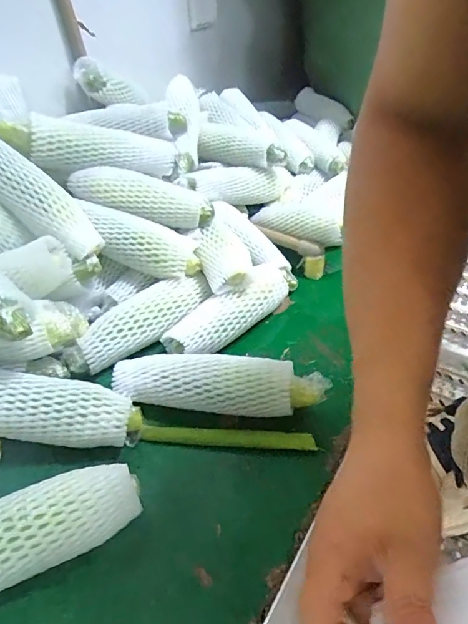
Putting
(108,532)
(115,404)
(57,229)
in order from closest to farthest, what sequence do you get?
1. (108,532)
2. (115,404)
3. (57,229)

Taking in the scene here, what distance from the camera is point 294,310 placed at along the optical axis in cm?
66.7

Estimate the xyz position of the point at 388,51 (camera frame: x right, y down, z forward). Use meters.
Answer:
(0.106, -0.179, 0.295)

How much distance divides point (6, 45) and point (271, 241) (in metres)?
0.59

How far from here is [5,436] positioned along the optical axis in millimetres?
445

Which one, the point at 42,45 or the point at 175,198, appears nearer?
the point at 175,198

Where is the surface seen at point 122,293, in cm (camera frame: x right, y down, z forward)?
(-16.3, -2.7, 62.6)

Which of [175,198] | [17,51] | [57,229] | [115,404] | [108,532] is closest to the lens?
[108,532]

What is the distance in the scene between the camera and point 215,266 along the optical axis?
0.59m

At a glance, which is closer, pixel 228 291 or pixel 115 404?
pixel 115 404

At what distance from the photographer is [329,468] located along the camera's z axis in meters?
0.46

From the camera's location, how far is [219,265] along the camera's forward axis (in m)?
0.59

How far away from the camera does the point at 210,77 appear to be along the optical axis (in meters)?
1.25

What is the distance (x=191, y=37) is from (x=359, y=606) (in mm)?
1200

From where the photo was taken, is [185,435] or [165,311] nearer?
[185,435]

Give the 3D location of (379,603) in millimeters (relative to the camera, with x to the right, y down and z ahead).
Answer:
(81, 163, 240)

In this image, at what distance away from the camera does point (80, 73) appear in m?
0.81

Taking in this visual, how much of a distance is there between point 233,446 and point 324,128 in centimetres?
90.6

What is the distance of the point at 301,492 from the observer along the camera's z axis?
450 mm

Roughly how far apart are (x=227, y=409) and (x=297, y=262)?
32.2cm

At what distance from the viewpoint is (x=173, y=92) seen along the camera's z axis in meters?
0.83

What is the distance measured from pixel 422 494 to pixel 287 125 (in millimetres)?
963

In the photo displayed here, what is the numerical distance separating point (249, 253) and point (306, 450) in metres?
0.33
